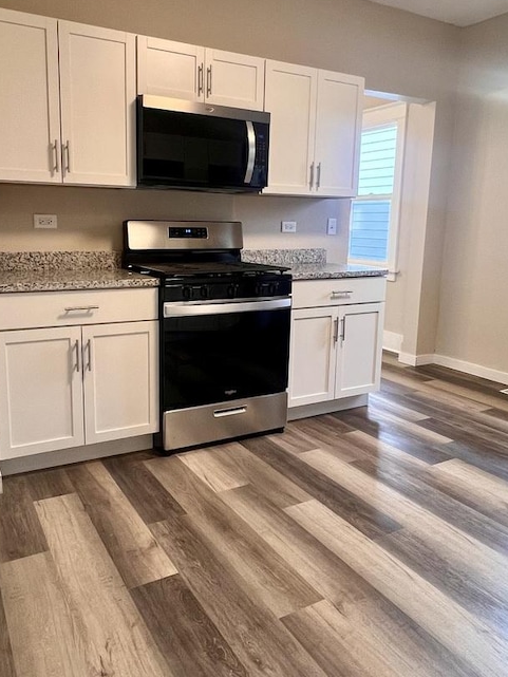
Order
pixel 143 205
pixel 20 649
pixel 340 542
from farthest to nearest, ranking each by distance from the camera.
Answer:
pixel 143 205, pixel 340 542, pixel 20 649

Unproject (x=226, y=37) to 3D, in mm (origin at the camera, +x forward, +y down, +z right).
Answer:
(3116, -1812, -166)

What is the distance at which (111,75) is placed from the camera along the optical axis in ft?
8.20

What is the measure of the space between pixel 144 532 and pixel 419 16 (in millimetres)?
4031

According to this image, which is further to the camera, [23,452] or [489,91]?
[489,91]

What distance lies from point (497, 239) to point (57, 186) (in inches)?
126

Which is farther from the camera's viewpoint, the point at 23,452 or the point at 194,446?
the point at 194,446

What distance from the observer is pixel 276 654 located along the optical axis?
152cm

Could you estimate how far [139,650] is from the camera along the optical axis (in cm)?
151

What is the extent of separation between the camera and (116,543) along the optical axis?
1982 mm

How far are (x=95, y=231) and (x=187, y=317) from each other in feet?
2.61

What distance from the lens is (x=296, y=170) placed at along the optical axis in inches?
124

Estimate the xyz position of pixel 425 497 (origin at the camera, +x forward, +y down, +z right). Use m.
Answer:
(2.40, 0.70, 0.75)

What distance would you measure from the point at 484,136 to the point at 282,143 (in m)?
1.99

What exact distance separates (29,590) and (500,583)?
1560 millimetres

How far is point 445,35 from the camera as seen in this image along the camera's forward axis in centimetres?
412

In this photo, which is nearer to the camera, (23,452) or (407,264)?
(23,452)

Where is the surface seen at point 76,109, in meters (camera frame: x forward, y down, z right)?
(2.45, -1.09, -0.84)

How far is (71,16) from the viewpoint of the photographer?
8.76ft

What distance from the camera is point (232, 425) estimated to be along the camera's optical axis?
2897mm

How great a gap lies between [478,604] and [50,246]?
2479 mm

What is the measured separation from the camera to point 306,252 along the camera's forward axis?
3.68m

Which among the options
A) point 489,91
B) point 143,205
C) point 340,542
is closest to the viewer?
point 340,542
